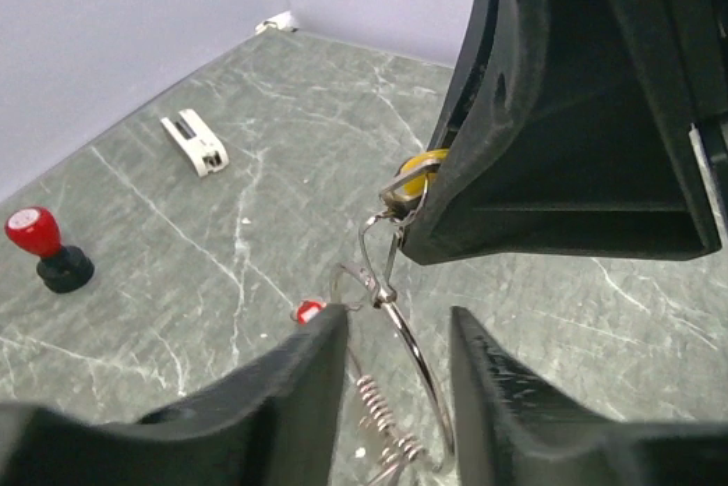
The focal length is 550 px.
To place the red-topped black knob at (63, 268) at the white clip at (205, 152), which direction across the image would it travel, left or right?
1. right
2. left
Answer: 1
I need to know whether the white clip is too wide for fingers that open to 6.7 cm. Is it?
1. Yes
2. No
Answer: 2
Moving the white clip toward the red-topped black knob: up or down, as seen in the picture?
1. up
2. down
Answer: 2
